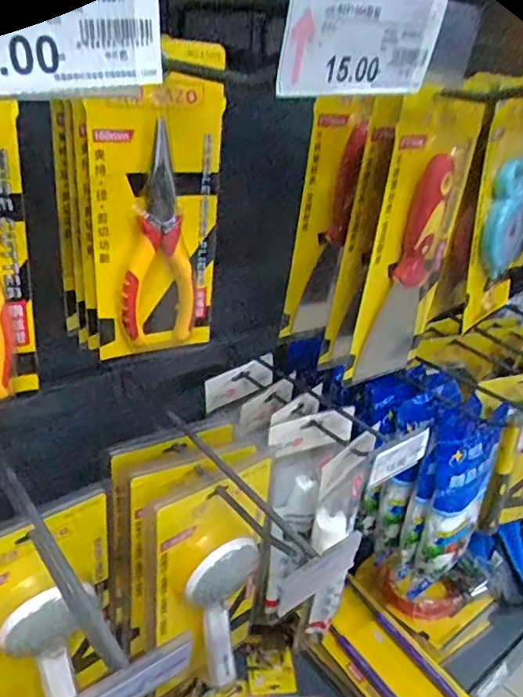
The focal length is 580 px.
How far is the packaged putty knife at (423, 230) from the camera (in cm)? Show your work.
Edge pixels: (442, 86), (363, 381)
Actual span parallel to the image plane ~ 26.6 cm
Apparent span = sqrt((442 - 363)**2 + (381 - 86)**2) = 305 px
Depth = focal length * actual span / apparent span = 580 * 26.6 / 305 = 50.6 cm
